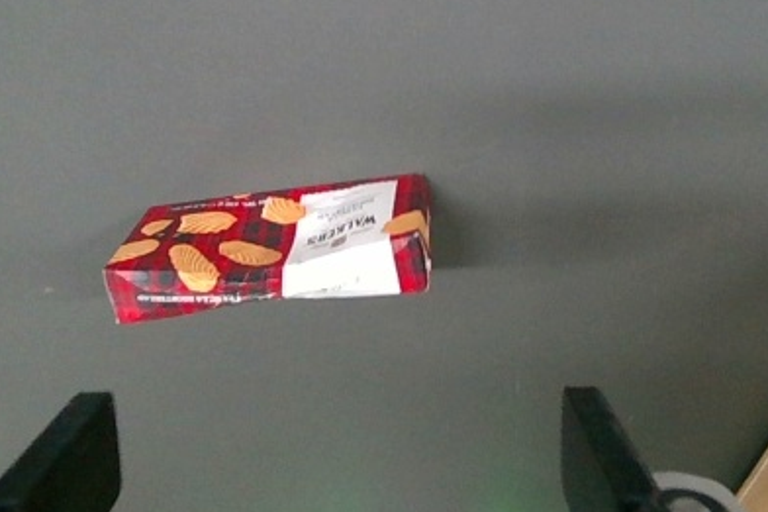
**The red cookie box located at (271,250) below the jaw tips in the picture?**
No.

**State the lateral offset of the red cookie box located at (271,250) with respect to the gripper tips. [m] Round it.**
0.07 m to the left or so.

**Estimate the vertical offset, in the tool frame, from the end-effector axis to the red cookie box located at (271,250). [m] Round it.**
Shift 0.07 m down.

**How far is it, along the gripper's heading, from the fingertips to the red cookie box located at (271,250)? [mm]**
Estimated 340 mm.

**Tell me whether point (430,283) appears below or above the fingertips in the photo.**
Point (430,283) appears above the fingertips in the photo.

